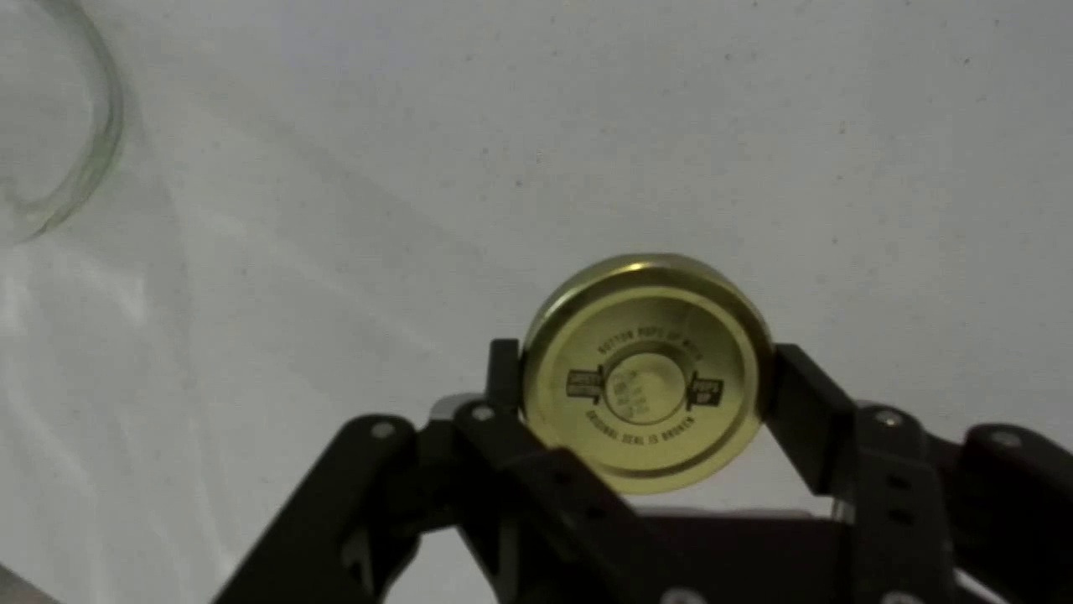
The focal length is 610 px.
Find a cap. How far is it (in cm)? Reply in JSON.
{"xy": [662, 456], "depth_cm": 16.7}
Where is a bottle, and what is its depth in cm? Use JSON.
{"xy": [106, 134], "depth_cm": 19.3}
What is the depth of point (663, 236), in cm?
19.8
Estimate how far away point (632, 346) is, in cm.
15.7
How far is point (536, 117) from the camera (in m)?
0.184
